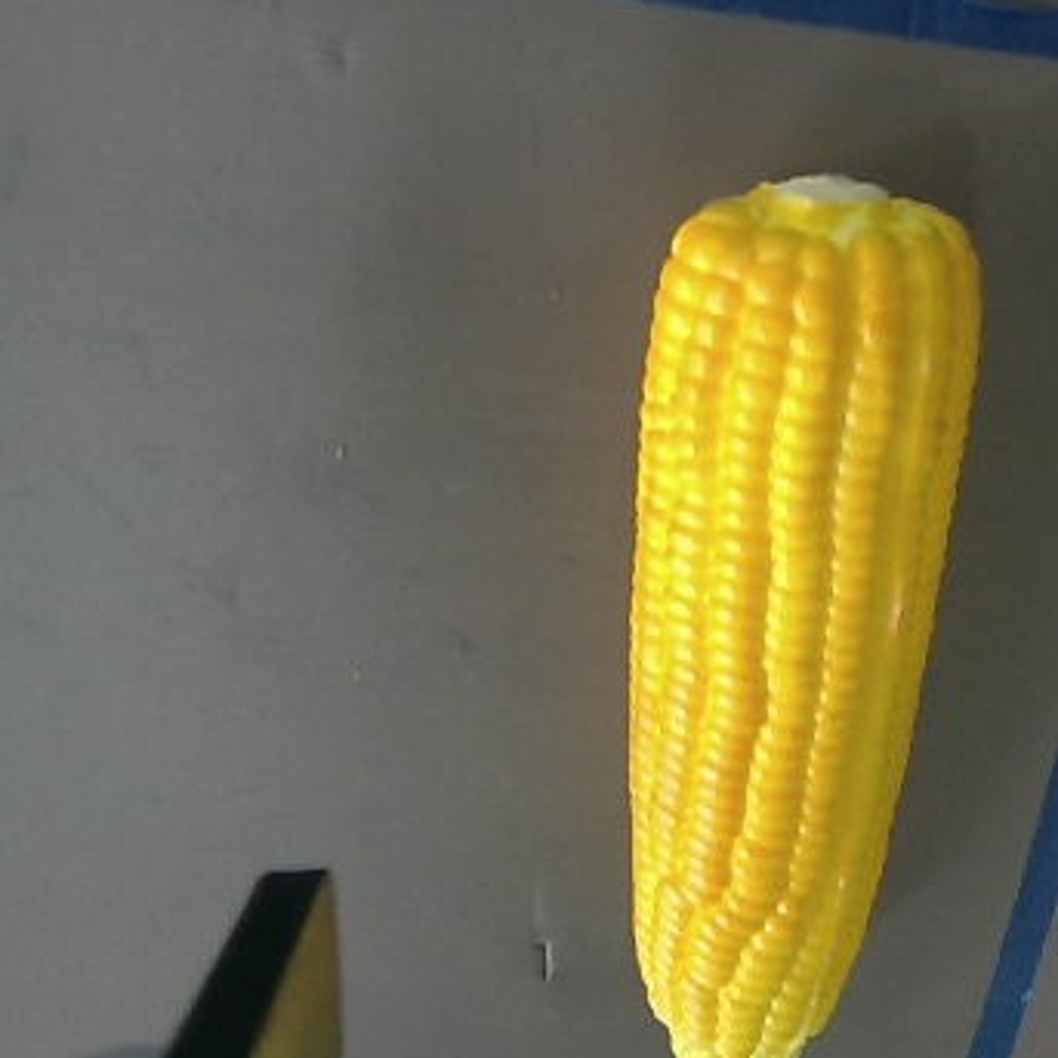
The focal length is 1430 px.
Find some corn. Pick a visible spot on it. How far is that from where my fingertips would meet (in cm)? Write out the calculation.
Where the fingertips would meet: at (735, 906), depth: about 16.0 cm
Corn: at (818, 297), depth: about 20.2 cm
Ahead = object depth - fingertip depth = 20.2 - 16.0 = 4.2 cm
Right of the fingertips: about 1.5 cm
Down from the fingertips: about -7.1 cm
Straight-line distance = sqrt(ahead^2 + right^2 + down^2) = sqrt(4.2^2 + 1.5^2 + (-7.1)^2) = 8.4 cm
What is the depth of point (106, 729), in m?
0.259
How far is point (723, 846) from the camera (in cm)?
23.4
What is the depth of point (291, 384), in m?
0.240
